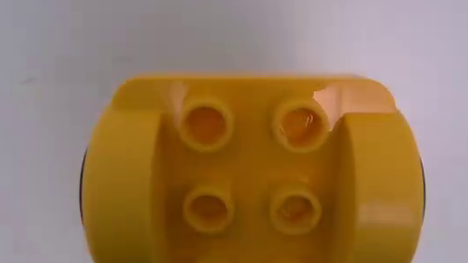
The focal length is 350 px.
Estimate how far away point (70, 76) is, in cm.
15.5
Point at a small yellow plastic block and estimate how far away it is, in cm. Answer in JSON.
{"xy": [250, 199], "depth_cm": 6.8}
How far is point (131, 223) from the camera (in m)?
0.062
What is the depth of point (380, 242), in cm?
6.0
